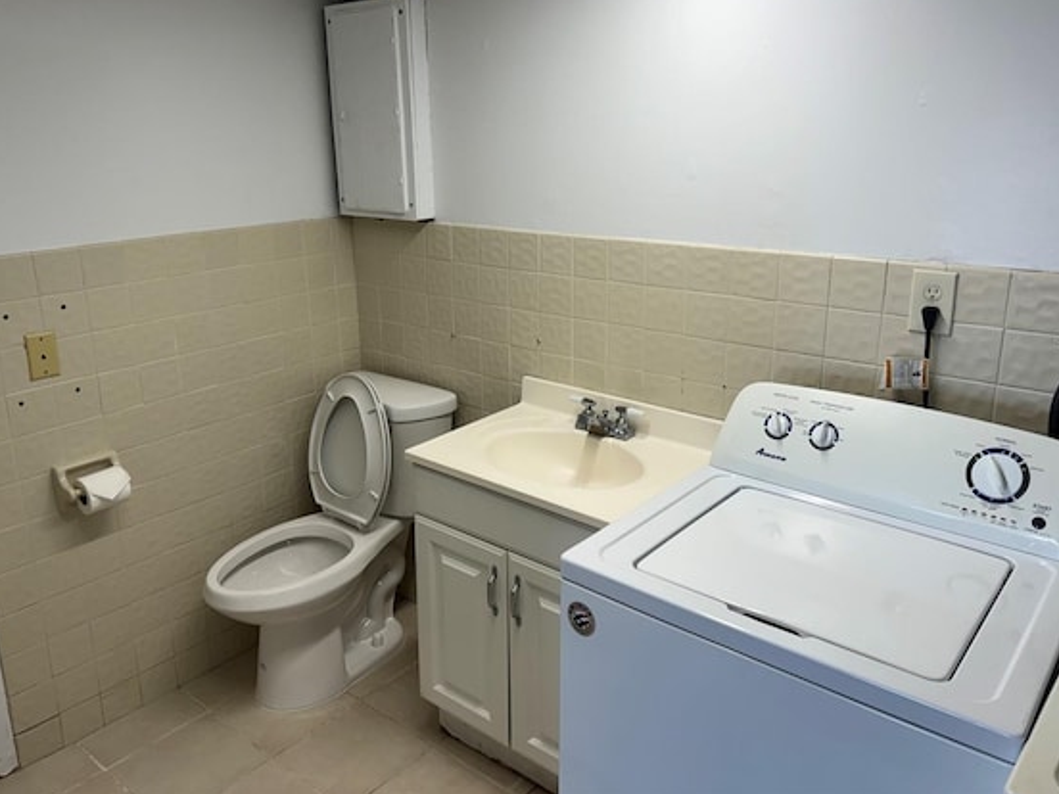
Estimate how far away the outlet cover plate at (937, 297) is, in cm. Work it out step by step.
Endpoints: (943, 269), (936, 334)
Physical size ≈ 12.4 cm
Size in pixels = √((943 - 936)² + (334 - 269)²) = 65 px
Focal length ≈ 840 px
Depth = focal length × physical size / size in pixels = 840 × 12.4 / 65 = 160.2 cm
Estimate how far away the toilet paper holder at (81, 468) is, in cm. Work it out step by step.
Endpoints: (53, 485), (122, 465)
Physical size ≈ 17.5 cm
Size in pixels = √((122 - 53)² + (485 - 465)²) = 72 px
Depth = focal length × physical size / size in pixels = 840 × 17.5 / 72 = 204.2 cm
